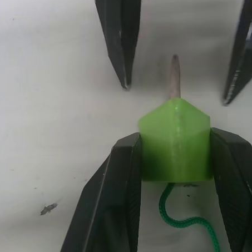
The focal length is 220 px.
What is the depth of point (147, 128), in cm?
9.3
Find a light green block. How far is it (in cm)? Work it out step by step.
Position in the image: (174, 141)
Edge pixels: (173, 98), (176, 183)
Size in the image = √((176 - 173)² + (183 - 98)²) = 85 px
Real size ≈ 3.2 cm
Depth = focal length · real size / size in the image = 220 · 3.2 / 85 = 8.3 cm
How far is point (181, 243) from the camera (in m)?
0.08
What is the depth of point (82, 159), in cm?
9.9
